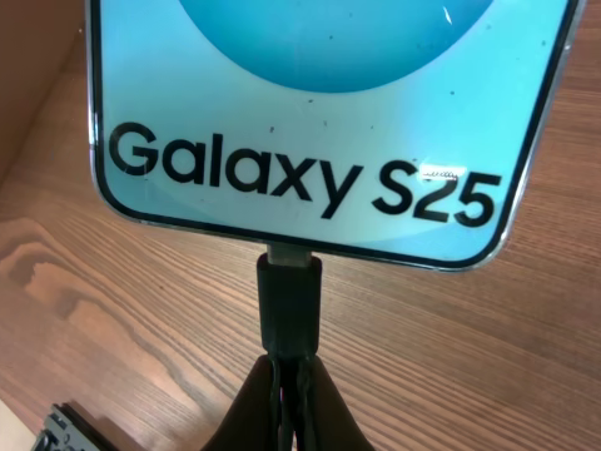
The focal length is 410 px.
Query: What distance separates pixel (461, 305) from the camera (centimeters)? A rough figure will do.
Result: 35 cm
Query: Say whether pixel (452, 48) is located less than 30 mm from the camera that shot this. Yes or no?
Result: no
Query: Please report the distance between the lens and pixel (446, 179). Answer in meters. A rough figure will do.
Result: 0.07 m
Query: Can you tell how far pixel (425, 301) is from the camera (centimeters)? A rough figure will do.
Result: 37 cm
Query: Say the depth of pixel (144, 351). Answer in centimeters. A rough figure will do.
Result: 48 cm
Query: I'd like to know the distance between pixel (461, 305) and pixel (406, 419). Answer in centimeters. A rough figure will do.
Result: 11 cm
